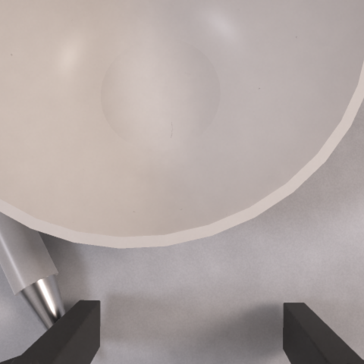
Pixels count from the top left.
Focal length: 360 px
Camera-to-bowl located at (149, 108) range?
About 167 millimetres

How far is the surface at (54, 126) from me, looking through this camera?
About 156 millimetres

How much more depth does the surface at (221, 32) have than the surface at (27, 136)?
About 24 millimetres

hey which is further back, the surface at (204, 69) or the marker located at (22, 262)
The surface at (204, 69)

Estimate, in the real 3D scene, the distance from the bowl located at (149, 108) to the marker located at (22, 262).
About 85 millimetres

distance from the surface at (54, 126) to the surface at (204, 69)?
About 73 millimetres

